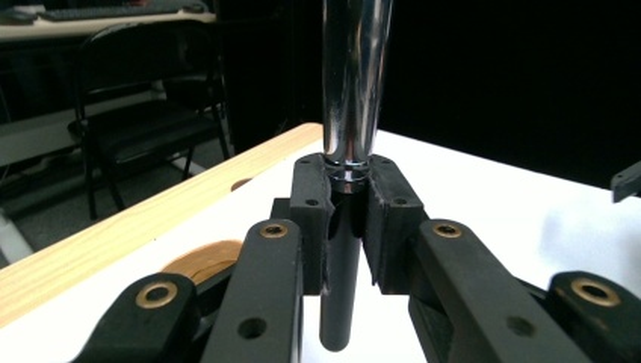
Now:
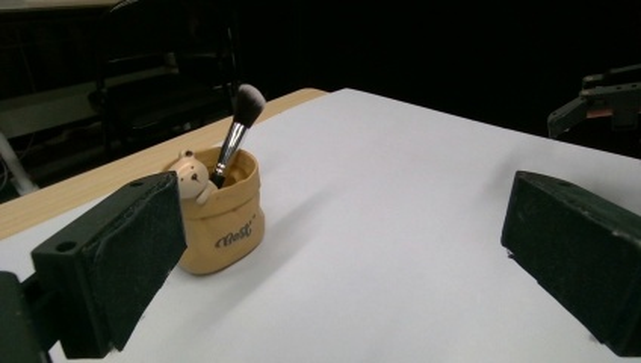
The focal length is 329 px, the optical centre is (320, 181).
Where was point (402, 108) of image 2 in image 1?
[421, 146]
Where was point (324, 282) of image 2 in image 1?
out of view
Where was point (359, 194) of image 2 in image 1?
hidden
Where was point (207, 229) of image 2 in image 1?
out of view
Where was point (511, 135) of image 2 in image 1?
[550, 178]
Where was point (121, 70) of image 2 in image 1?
[105, 96]
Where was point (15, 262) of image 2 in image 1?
out of view
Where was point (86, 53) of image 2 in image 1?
[67, 79]
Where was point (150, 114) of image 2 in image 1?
[136, 145]
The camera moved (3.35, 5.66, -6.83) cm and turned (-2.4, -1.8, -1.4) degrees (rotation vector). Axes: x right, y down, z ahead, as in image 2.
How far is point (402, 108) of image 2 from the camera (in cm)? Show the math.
Match in image 1: (421, 146)
Lens distortion: small
Without the rotation = (421, 146) rotated by (2.4, 1.8, 1.4) degrees = (434, 134)
Disparity in x = 434 − 402 = 32 px
Pixels from centre = 434 − 320 = 114 px
Depth = (focal length × move right − pixels from centre × move ahead) / disparity = (329 × 3.35 − 114 × (-6.83)) / 32 = (1102.15 − (-778.62)) / 32 = 1880.77 / 32 = 58.8 cm
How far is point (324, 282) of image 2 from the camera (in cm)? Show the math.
Match in image 1: out of view, so can't triangulate
Estimated depth ≈ 26.3 cm
